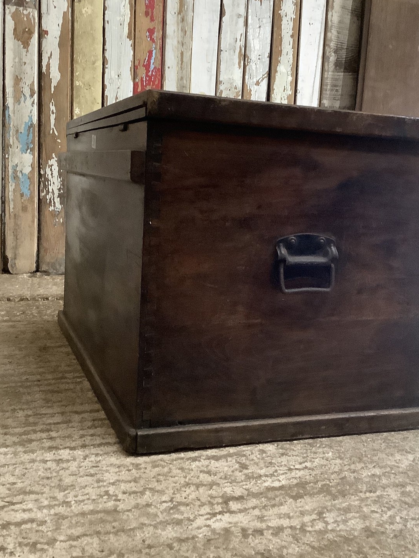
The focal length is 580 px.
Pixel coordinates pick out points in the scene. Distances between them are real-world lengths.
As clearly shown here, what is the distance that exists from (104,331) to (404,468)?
1.96 feet

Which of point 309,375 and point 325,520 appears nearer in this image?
point 325,520

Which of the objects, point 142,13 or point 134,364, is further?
point 142,13

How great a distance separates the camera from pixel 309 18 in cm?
250

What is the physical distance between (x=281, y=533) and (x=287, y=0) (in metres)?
2.29

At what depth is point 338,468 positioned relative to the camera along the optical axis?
92cm

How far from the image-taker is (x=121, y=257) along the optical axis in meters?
1.04

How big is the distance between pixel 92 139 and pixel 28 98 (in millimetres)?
1197

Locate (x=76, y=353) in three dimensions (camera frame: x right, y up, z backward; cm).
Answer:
(-31, -17, -139)

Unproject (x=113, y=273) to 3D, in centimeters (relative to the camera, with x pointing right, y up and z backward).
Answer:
(-18, 1, -110)

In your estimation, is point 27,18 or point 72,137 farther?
point 27,18

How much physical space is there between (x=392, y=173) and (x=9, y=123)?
1.73 m

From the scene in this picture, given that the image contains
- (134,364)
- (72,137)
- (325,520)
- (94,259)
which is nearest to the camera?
(325,520)

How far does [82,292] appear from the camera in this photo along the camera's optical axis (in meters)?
1.39

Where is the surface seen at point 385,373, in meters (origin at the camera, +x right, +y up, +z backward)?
(0.32, -0.17, -1.07)

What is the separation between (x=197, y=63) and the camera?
2.40m

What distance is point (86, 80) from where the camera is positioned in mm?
2324

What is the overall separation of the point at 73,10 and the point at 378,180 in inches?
68.4

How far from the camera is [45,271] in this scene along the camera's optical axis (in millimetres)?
2421

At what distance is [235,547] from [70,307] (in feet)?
3.16

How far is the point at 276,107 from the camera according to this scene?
36.1 inches

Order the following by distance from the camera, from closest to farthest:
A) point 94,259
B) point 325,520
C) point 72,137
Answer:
1. point 325,520
2. point 94,259
3. point 72,137

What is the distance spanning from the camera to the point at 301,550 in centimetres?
72
